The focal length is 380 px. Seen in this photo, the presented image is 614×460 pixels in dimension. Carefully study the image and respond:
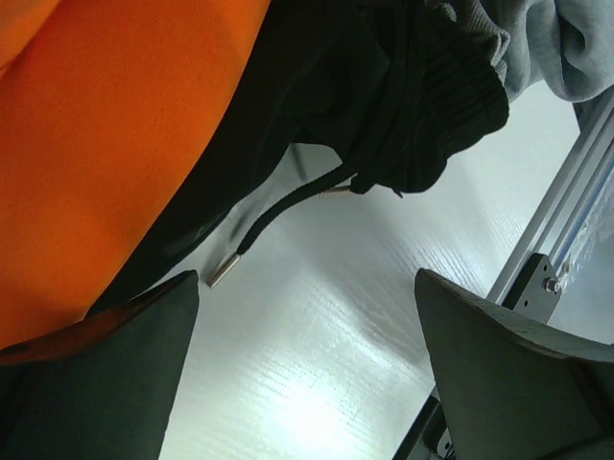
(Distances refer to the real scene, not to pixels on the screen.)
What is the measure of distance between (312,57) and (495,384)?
10.6 centimetres

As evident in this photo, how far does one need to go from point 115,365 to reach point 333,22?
11.8cm

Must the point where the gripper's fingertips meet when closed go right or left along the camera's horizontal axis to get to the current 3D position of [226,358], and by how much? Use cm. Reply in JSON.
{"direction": "left", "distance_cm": 3.9}

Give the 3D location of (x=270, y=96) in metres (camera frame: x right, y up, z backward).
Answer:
(-0.013, 0.043, -0.118)

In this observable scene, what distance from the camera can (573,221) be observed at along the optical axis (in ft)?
1.23

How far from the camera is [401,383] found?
266mm

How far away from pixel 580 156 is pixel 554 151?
53 millimetres

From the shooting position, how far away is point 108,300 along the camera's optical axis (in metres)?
0.13

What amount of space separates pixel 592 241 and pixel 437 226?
0.26m

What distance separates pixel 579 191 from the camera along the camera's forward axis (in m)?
0.37

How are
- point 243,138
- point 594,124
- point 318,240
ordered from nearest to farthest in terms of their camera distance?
point 243,138 → point 318,240 → point 594,124

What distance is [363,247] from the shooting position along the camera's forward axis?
0.22m

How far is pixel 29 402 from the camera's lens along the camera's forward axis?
61mm

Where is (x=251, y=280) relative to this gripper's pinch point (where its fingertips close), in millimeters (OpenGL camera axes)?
(-27, -6, -36)

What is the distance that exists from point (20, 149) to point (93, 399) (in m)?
0.06

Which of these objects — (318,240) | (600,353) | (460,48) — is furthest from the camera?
(318,240)

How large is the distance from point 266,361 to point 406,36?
17.1cm

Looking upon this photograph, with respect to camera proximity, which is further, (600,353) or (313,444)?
(313,444)

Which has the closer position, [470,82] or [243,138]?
[243,138]

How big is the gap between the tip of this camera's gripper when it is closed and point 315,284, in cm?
5.9

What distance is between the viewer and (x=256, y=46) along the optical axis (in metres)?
0.12

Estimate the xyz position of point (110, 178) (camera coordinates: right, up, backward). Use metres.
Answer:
(-0.052, 0.014, -0.096)

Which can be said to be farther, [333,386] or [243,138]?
[333,386]

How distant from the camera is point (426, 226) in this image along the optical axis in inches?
9.92

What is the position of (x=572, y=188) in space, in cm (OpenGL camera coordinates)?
(25.6, 4.4, -36.3)

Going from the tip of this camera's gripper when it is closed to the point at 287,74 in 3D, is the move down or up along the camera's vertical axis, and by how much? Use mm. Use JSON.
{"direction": "up", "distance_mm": 68}

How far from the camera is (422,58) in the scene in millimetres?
165
